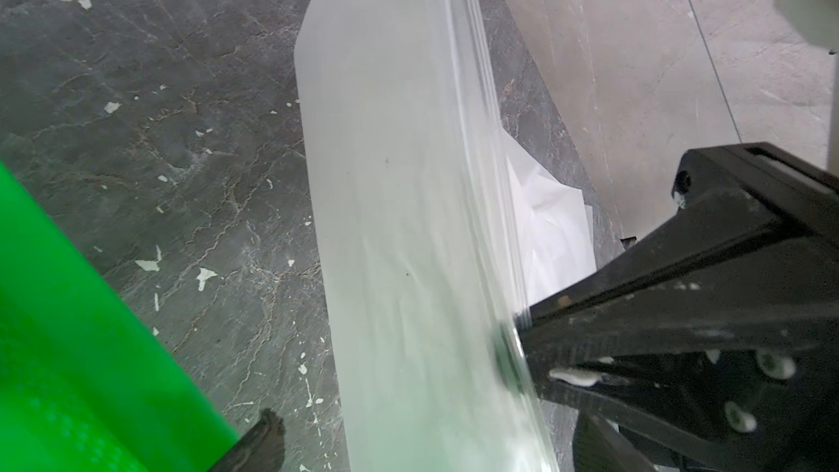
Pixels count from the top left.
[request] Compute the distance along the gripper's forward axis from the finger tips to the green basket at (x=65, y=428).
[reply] 0.024 m from the fingertips.
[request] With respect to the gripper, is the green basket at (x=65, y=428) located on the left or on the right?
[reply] I'd say left.
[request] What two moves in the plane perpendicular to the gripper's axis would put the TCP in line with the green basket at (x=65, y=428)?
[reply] Move the gripper 0.130 m left and 0.029 m down.
